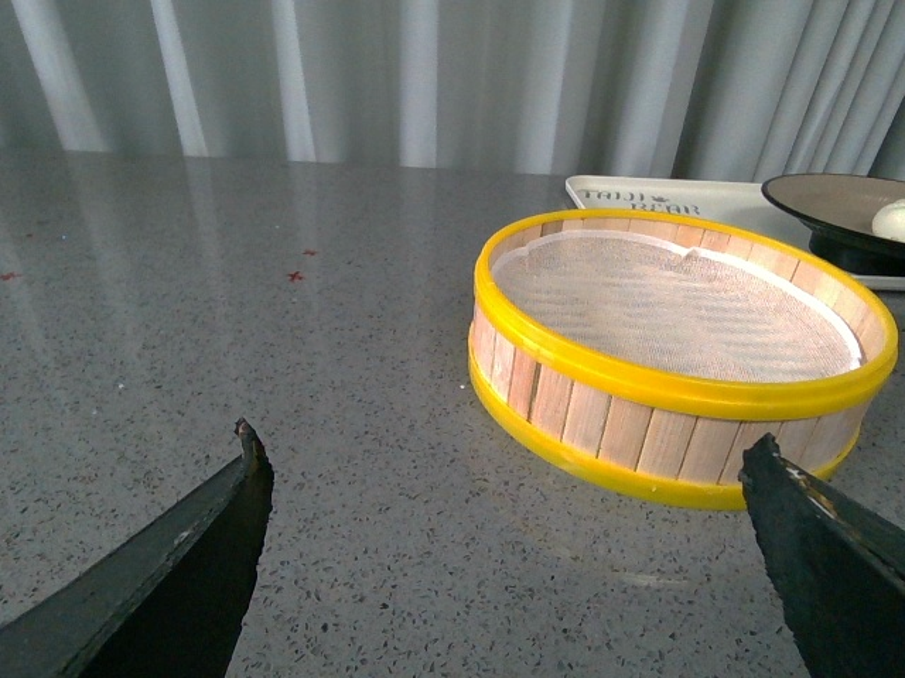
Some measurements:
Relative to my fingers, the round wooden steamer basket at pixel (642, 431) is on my right.
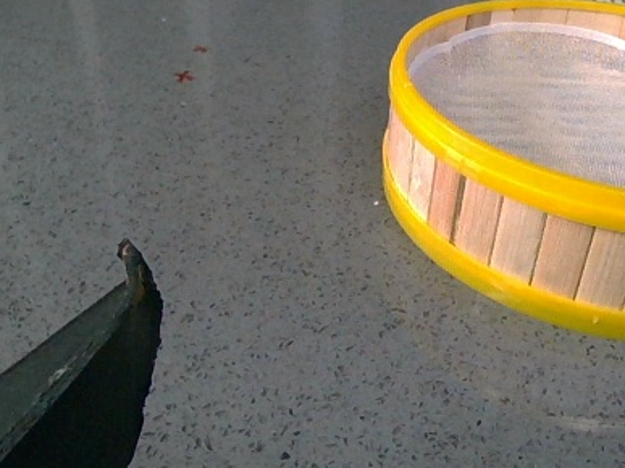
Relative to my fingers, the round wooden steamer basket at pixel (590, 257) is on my right.
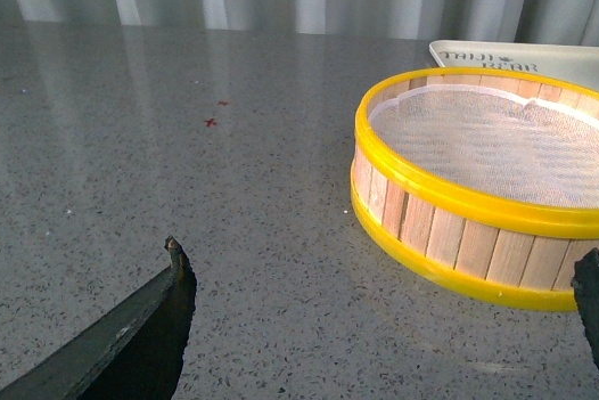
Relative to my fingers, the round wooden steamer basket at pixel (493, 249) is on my right.
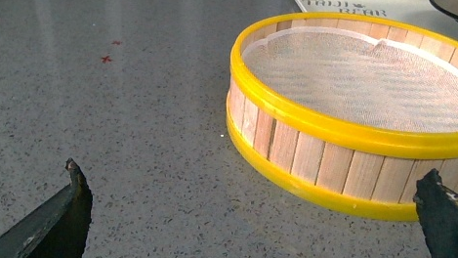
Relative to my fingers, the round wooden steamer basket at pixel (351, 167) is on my right.
